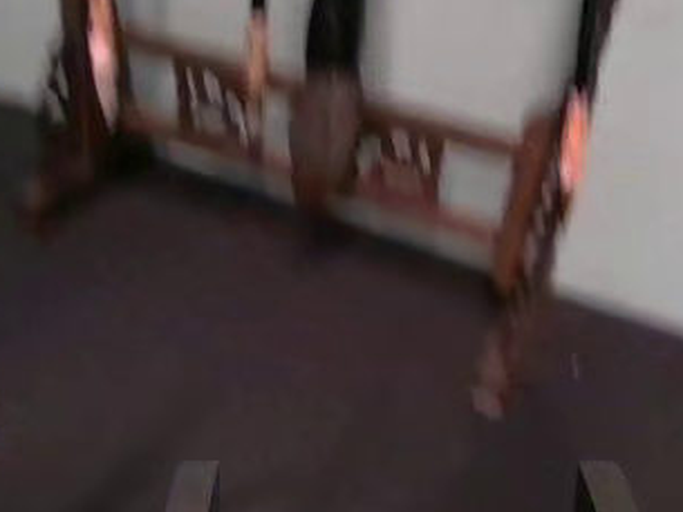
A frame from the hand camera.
Tell me how far into the scene the point at column 648, row 256 sits, measured from the camera. Report lengths in inches.
16.8
Looking at this photo, what's the depth of the point at column 45, row 200? Report lengths in inches.
18.0
depth from camera for the point at column 410, row 188
Report lengths in inches.
16.1
Distance of the point at column 256, row 332 from the lens? Report lengths in inches.
16.6
Based on this photo, what's the distance between the point at column 648, row 256 and the point at column 390, row 126? Report lengths in inches.
5.7
What distance separates the point at column 256, row 332 from the point at column 366, row 396? Report lengths in inches.
2.5
Given 9.7 in, is the point at column 390, row 126 nearer the camera than that? (Y/N)
N
Tell me how far into the scene the point at column 366, row 396 sits, measured from the camera. Report lengths in inches.
15.4
